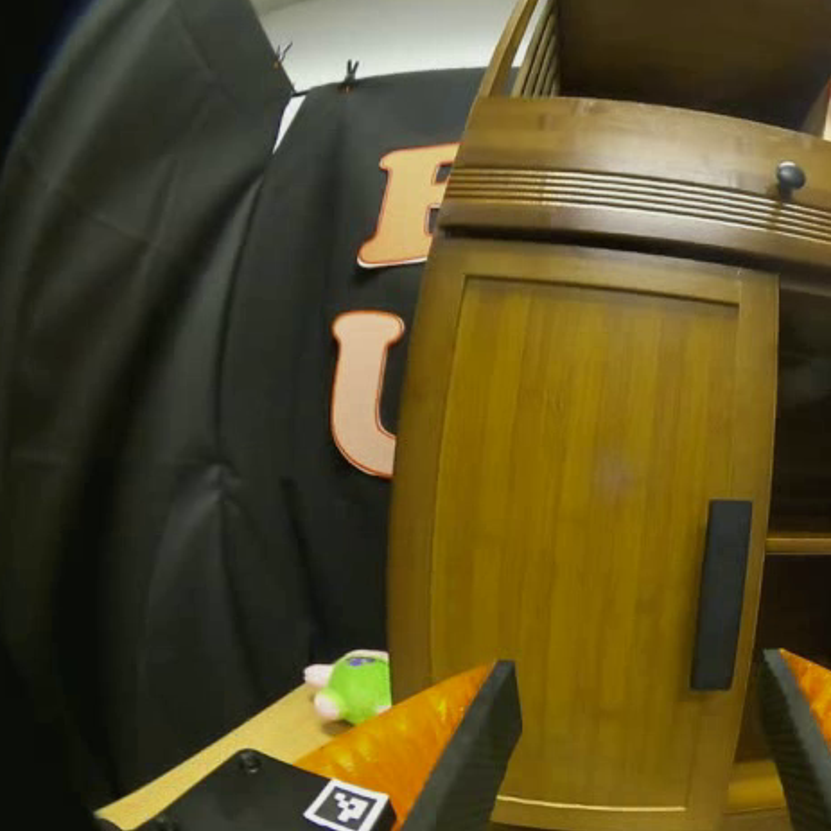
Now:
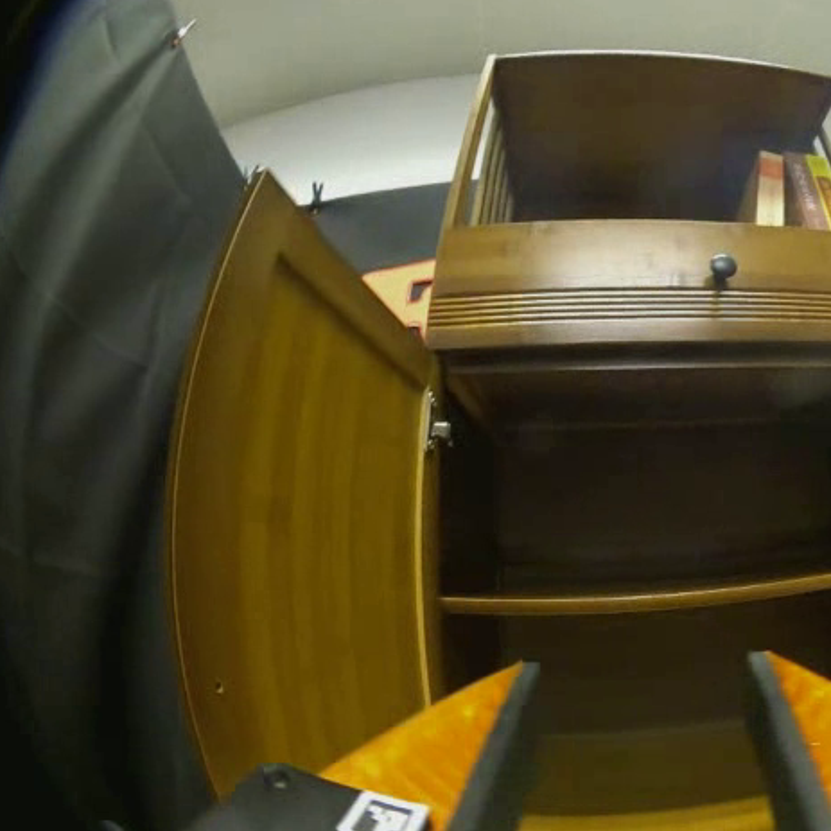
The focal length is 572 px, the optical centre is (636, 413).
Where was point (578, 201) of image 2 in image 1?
[630, 95]
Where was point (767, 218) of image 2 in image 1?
out of view
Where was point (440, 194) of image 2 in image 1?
[479, 74]
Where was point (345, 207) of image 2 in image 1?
[378, 86]
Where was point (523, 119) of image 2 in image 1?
[579, 6]
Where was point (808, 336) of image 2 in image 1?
out of view
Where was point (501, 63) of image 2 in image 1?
out of view
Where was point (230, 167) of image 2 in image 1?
[262, 44]
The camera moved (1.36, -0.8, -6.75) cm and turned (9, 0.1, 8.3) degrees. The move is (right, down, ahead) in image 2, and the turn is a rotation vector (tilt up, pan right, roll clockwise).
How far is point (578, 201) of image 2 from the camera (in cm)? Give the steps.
In image 1: (630, 95)
Lens distortion: too large to triangulate
Estimated depth: about 99.2 cm
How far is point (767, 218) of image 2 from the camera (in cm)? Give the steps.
In image 1: out of view, so can't triangulate
Estimated depth: about 76.5 cm
